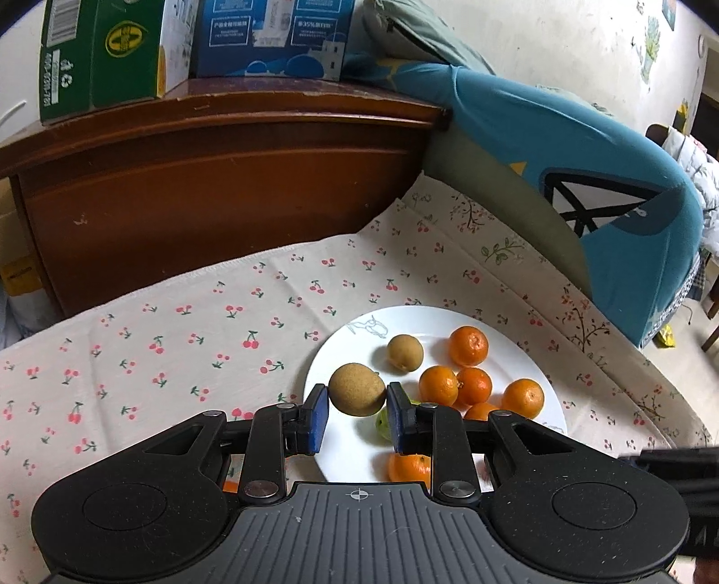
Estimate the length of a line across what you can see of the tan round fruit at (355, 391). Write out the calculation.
Actual span: about 2.4 cm
Edge pixels: (345, 413), (368, 368)
Span in pixels = sqrt((368 - 345)^2 + (413 - 368)^2) = 51 px
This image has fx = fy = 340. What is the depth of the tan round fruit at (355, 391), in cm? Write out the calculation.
Depth = focal length * actual span / span in pixels = 340 * 2.4 / 51 = 16.0 cm
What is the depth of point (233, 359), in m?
0.24
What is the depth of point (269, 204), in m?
0.33
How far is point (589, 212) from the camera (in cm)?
23.1
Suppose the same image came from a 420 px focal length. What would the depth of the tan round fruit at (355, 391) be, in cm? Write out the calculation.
Depth = focal length * actual span / span in pixels = 420 * 2.4 / 51 = 19.8 cm
